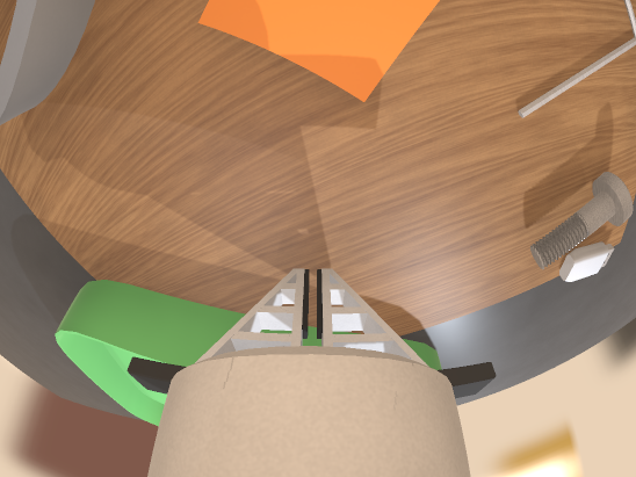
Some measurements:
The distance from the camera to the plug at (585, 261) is 3.5 inches.
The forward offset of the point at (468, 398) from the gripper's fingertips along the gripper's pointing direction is 0.3 inches.
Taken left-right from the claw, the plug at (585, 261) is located 5.6 inches to the right.
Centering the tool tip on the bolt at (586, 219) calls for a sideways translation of 4.3 inches to the right.
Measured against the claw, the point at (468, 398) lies right.
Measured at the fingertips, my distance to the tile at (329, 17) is 3.5 inches.
